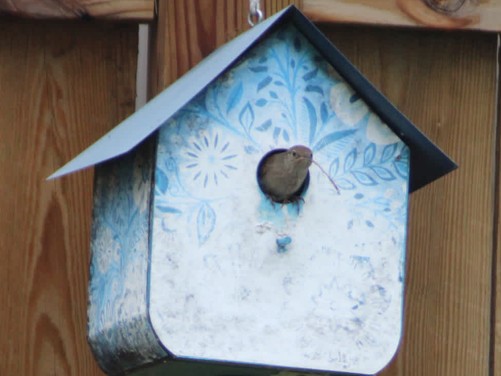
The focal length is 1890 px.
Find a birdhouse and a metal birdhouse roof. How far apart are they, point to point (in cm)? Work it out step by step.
Birdhouse: at (255, 221), depth ≈ 113.4 cm
Metal birdhouse roof: at (224, 59), depth ≈ 114.1 cm
Difference in the image plane ≈ 10.0 cm
Depth difference = 114.1 - 113.4 = 0.7 cm
Straight-line distance = √(difference in the image plane² + depth difference²) = √(10.0² + 0.7²) = 10.0 cm
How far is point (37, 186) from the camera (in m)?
1.345
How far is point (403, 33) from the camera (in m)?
1.370
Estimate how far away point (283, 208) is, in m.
1.141
